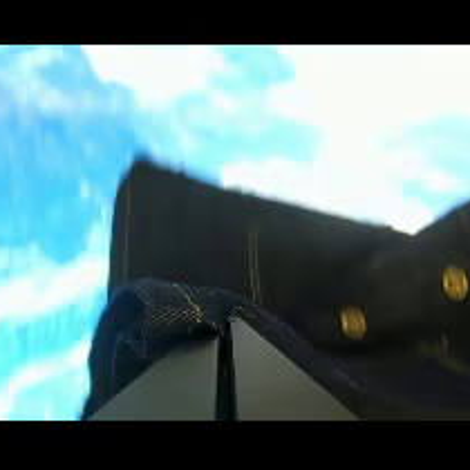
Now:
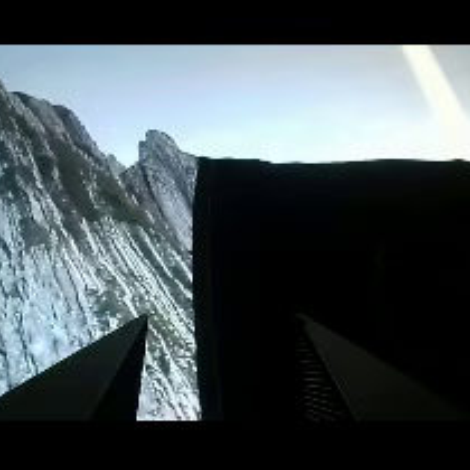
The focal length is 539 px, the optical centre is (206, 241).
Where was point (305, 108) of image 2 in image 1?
[201, 94]
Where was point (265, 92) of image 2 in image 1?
[162, 81]
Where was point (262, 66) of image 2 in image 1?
[160, 59]
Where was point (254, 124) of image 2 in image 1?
[153, 107]
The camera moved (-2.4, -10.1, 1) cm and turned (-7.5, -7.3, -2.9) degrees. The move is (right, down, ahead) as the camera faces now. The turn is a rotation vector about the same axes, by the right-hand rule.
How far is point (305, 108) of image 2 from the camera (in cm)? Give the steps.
Same point in image 1: (201, 94)
Lens distortion: small
Without the rotation = (201, 94) rotated by (7.5, 7.3, 2.9) degrees = (281, 15)
Shift in y = 15 - 108 = -93 px
Pixels from centre = 15 - 241 = -226 px
Depth = (focal length × move down - pixels from centre × move ahead) / shift = (539 × (-10.1) - (-226) × 1) / (-93) = (-5443.9 - (-226)) / (-93) = -5217.9 / (-93) = 56.1 cm
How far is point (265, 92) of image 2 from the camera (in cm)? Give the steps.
Same point in image 1: (162, 81)
Lens distortion: small
Without the rotation = (162, 81) rotated by (7.5, 7.3, 2.9) degrees = (241, 0)
Shift in y = 0 - 92 = -92 px
Pixels from centre = 0 - 241 = -241 px
Depth = (focal length × move down - pixels from centre × move ahead) / shift = (539 × (-10.1) - (-241) × 1) / (-92) = (-5443.9 - (-241)) / (-92) = -5202.9 / (-92) = 56.6 cm
